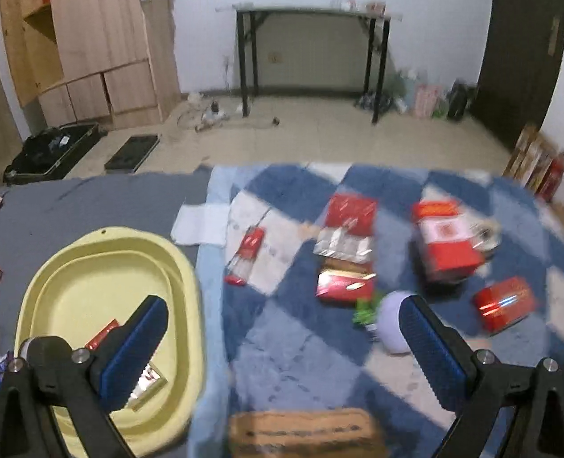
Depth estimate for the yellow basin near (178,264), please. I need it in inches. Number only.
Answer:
11.0
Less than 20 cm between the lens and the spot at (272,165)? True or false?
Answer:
False.
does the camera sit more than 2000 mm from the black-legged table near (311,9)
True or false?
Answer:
False.
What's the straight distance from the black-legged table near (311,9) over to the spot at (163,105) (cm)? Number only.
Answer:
110.7
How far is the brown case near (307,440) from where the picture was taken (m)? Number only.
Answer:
0.192
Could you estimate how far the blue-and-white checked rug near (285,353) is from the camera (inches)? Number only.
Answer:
9.8
